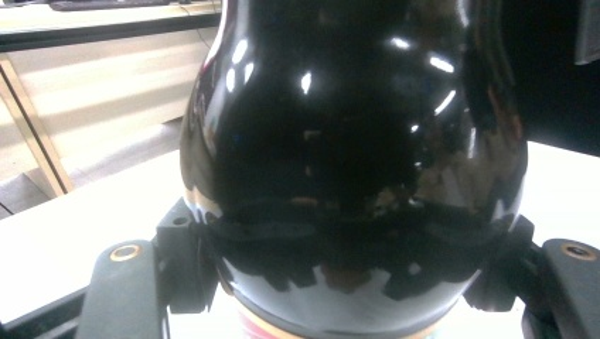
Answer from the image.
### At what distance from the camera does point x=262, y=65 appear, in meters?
0.052 m, roughly.

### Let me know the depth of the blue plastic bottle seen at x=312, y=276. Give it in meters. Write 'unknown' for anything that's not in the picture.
unknown

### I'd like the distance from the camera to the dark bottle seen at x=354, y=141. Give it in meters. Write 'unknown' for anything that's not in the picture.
Its depth is about 0.051 m.

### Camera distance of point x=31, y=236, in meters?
0.272 m or so.

